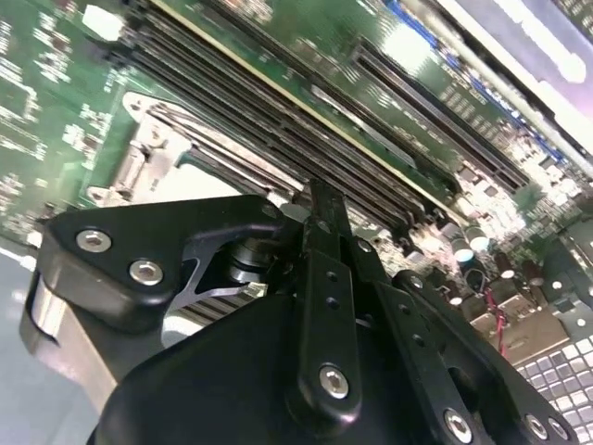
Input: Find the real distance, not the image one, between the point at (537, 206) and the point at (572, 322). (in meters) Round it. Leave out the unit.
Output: 0.06
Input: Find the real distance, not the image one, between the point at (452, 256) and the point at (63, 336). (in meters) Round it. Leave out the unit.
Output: 0.17
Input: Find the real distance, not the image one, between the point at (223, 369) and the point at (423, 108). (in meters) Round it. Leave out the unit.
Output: 0.11
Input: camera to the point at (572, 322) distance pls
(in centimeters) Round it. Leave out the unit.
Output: 17
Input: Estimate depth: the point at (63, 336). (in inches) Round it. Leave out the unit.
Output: 3
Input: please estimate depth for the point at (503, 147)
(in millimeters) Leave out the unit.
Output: 151
